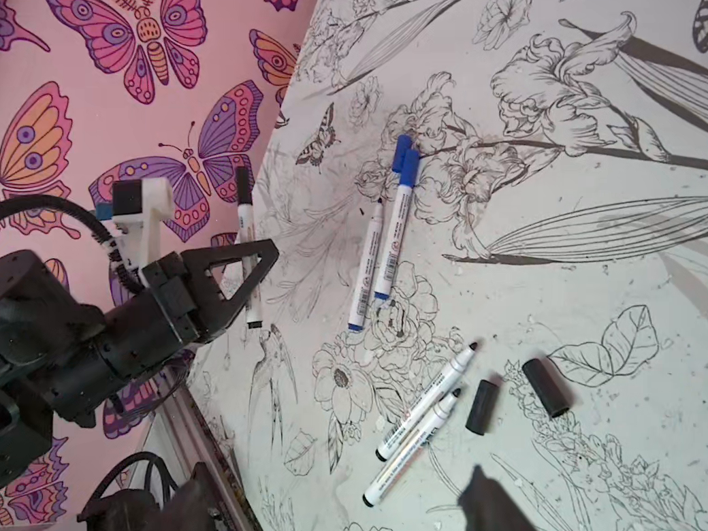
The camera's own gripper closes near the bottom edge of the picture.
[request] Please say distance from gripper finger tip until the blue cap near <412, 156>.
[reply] ~37.9 centimeters
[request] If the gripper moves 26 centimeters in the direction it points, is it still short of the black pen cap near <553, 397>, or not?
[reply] Nope
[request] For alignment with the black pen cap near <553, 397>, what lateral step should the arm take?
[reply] Right by 14.1 centimeters
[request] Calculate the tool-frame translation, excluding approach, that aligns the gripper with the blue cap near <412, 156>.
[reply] Right by 8.0 centimeters, down by 4.0 centimeters
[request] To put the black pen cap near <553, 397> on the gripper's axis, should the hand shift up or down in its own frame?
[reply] Down
